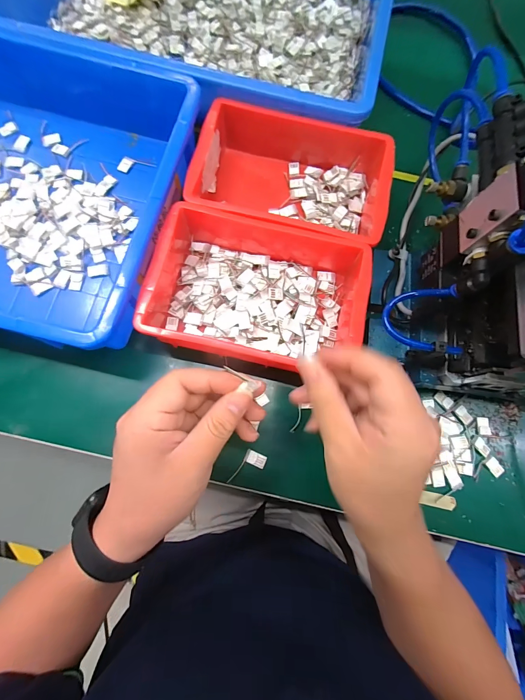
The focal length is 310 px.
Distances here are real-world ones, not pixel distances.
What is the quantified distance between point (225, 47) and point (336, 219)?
0.861 feet

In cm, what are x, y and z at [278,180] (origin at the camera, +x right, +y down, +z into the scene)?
(1.9, -19.9, 36.3)

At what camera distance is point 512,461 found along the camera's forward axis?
0.314m

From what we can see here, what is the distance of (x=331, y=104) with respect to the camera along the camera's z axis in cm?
31.6

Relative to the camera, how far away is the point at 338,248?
35.4 cm

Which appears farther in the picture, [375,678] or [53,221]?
[53,221]

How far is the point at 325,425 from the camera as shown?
0.203m

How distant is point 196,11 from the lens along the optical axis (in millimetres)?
384

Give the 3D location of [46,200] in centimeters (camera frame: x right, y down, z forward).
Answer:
(-23.1, -16.0, 33.0)

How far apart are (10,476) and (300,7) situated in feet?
6.361

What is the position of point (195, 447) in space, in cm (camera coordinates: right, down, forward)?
(-4.4, 6.4, 20.1)

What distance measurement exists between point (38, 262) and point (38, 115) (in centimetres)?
18.5

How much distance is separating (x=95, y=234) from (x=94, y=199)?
44mm

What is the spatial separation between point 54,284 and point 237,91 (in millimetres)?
272

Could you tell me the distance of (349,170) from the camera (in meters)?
0.354

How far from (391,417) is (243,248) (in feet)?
0.782

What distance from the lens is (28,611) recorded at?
23.3cm

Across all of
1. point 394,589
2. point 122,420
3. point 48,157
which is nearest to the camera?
point 122,420

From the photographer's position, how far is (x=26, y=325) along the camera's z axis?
0.244 meters

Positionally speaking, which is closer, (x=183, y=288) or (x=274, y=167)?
(x=183, y=288)

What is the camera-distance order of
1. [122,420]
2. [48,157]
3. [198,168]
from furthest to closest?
1. [48,157]
2. [198,168]
3. [122,420]

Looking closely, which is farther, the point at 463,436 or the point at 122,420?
the point at 463,436

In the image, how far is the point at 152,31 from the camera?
1.236ft
